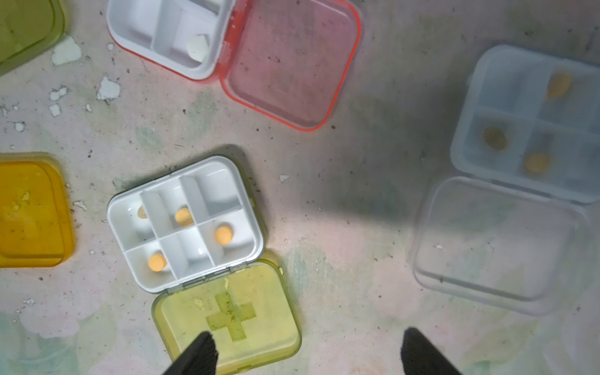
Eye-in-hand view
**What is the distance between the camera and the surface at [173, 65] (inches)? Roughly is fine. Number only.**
6

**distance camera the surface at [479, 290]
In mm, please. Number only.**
173

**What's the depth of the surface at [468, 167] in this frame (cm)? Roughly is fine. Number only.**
16

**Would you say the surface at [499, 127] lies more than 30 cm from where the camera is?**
No

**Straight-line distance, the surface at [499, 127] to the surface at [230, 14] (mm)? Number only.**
174

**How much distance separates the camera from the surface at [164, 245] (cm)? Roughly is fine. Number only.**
16

